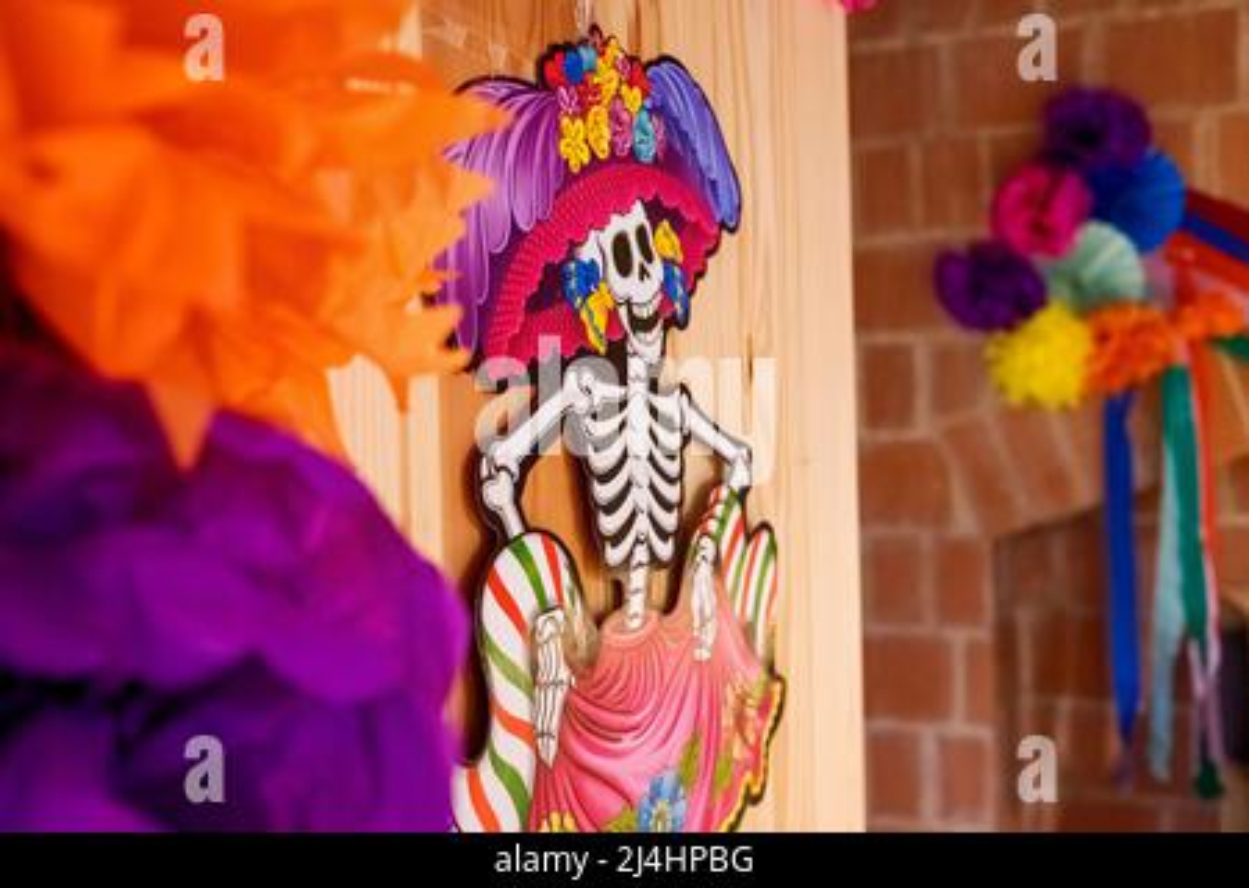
In this image, the depth of the catrina skeleton figure is roughly 1.7 metres.
In camera coordinates, the red brick at (1175, 56) has a depth of 3.8 metres.
Of the two, the spot at (906, 12) and the spot at (520, 389), the farther is the spot at (906, 12).
The z-distance from the camera to the hanging ribbon at (1208, 545) is 3.8 metres.
Going straight from the red brick at (1175, 56) to the catrina skeleton figure at (631, 431) covers 2.3 metres.
In camera coordinates, the spot at (914, 725) has a depth of 4.0 metres.
The spot at (598, 628) has a depth from the camera of 1.7 metres.
